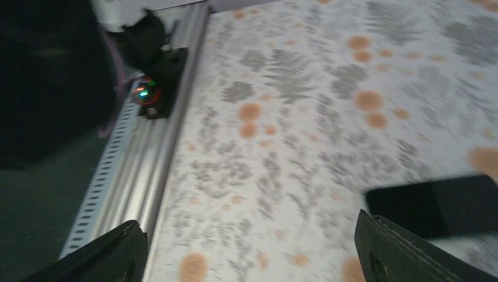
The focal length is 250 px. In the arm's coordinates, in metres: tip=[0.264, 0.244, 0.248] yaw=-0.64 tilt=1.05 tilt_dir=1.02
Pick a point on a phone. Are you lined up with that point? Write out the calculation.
Phone: at (447, 208)
Where the gripper would land if it went straight down: below the image
Error right in the image ≈ 0.188 m
Error up in the image ≈ 0.079 m
Image right, in the arm's axes = (cos(yaw), sin(yaw)) = (cos(-0.64), sin(-0.64)) = (0.802, -0.597)
Image up, in the arm's axes = (-sin(yaw), cos(yaw)) = (0.597, 0.802)
Move = error right * image right + error up * image up = 0.188 * (0.802, -0.597) + 0.079 * (0.597, 0.802) = (0.198, -0.049) m
New position = tip + move = (0.264, 0.244) + (0.198, -0.049) = (0.462, 0.195) m
Length of the move = sqrt(0.198^2 + (-0.049)^2) = 0.204 m
Lined up (within 0.02 m)? 0.204 >= 0.02, so no
